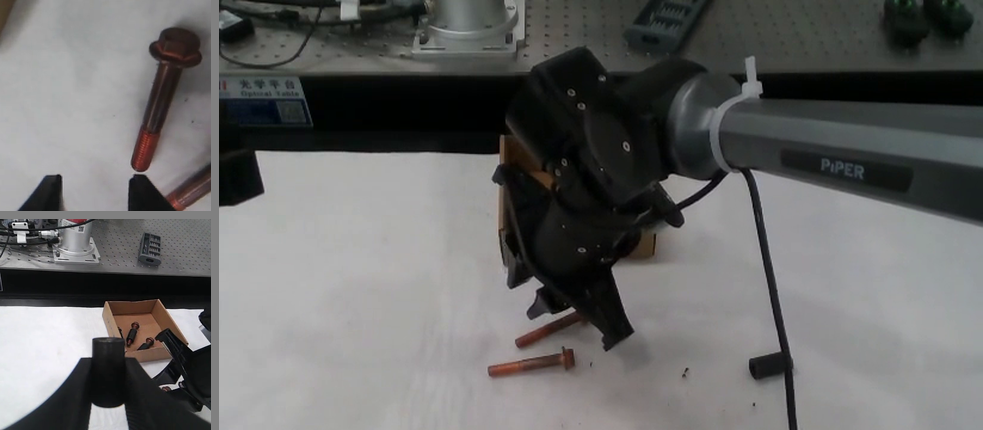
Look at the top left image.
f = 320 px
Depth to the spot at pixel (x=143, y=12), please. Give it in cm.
Around 13.2cm

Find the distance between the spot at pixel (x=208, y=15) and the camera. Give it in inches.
Around 4.8in

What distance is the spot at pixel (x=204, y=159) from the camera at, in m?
Around 0.149m

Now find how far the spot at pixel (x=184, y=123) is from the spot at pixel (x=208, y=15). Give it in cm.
Around 4.8cm

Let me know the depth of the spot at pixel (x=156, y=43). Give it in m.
Around 0.124m

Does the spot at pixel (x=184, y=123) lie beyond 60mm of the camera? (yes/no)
Yes

